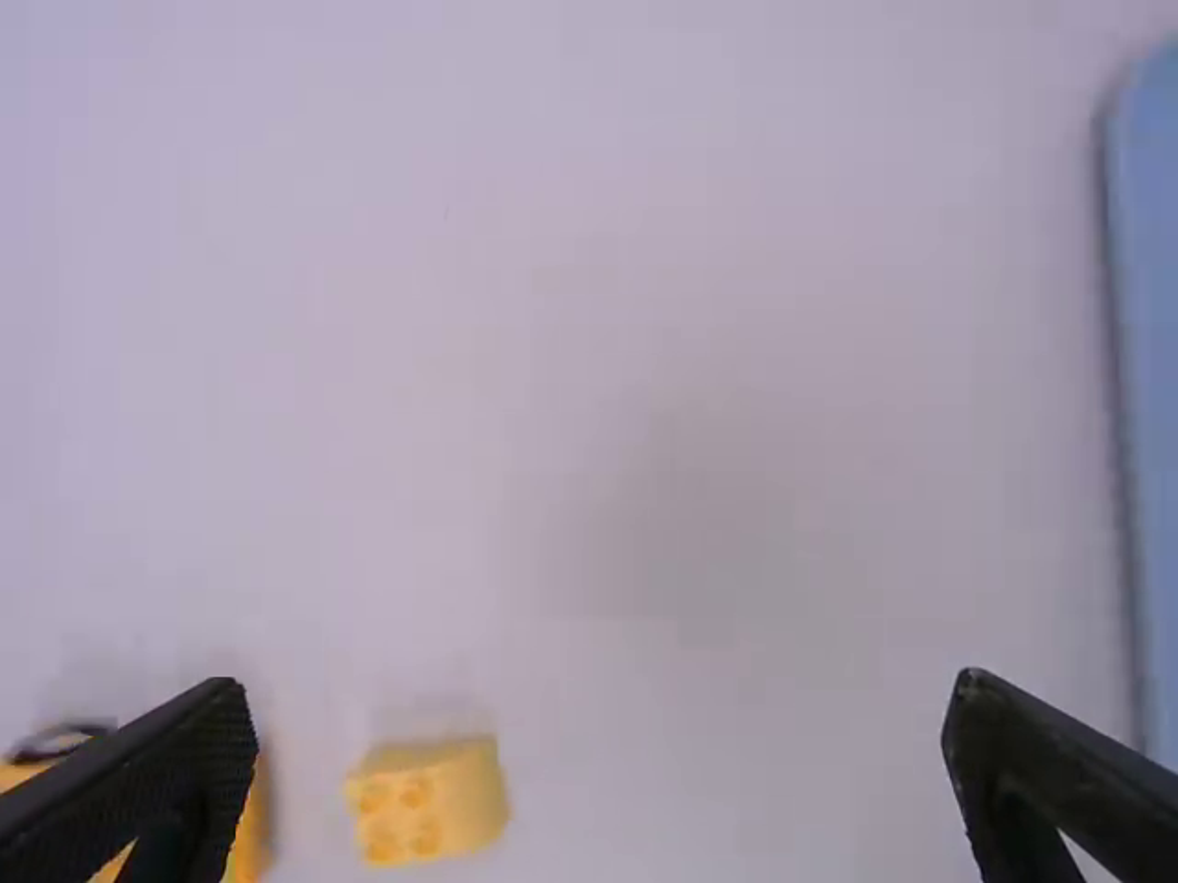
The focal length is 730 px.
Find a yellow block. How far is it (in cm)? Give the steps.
Position in the image: (427, 801)
Edge pixels: (356, 811), (503, 787)
Apparent span = √((503 - 356)² + (811 - 787)²) = 149 px
Physical span ≈ 5.0 cm
Distance from the camera = focal length · physical span / apparent span = 730 · 5.0 / 149 = 24.5 cm
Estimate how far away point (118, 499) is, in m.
0.27
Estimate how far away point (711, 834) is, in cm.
25.3
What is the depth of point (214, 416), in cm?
26.1
